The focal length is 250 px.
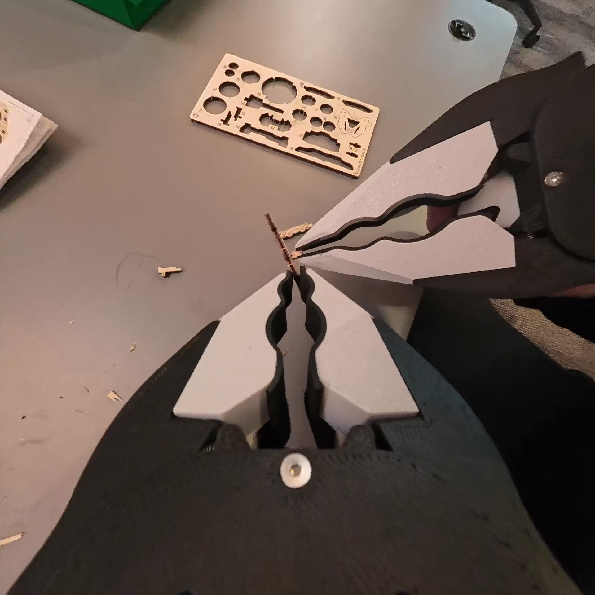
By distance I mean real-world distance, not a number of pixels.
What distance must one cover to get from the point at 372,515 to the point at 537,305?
0.246 meters

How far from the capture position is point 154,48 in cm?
24.8

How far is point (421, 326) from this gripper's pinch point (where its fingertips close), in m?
0.129

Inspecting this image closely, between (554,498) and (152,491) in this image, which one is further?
(554,498)

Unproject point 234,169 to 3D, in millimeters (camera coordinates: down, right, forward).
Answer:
(-115, -57, 225)

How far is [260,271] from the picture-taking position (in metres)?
0.205

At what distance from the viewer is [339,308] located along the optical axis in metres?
0.101

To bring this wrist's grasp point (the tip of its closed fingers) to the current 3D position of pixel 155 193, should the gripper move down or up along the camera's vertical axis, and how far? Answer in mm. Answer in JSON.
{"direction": "up", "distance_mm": 73}

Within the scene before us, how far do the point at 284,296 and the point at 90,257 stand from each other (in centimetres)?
17.3

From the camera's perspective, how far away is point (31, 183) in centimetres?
20.1

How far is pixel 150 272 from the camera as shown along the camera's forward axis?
194mm

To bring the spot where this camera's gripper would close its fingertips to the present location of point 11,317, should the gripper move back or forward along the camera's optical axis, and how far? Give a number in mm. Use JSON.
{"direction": "forward", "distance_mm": 24}

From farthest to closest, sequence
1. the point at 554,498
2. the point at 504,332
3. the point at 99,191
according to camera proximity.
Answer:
the point at 504,332, the point at 99,191, the point at 554,498

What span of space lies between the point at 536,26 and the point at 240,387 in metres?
2.322

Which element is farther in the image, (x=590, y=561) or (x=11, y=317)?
(x=11, y=317)

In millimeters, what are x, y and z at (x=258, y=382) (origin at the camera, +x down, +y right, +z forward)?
(24, -11, 71)

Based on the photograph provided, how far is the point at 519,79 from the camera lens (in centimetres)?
10.0

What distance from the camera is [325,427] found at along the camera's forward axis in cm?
17.9

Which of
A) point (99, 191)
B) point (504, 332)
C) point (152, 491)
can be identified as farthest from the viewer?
point (504, 332)

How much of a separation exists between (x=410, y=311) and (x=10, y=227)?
1.054ft

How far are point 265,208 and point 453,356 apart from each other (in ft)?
0.666

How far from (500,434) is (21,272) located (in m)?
0.382

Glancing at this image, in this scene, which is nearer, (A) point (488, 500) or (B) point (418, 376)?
(A) point (488, 500)

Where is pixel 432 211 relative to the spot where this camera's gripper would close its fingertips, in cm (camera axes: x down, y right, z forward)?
(-4.1, 8.8, 1.2)

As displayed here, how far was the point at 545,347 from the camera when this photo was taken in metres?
0.964

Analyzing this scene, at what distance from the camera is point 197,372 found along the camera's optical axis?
7.4 centimetres

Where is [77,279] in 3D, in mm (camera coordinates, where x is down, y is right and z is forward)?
(-13, -165, 187)
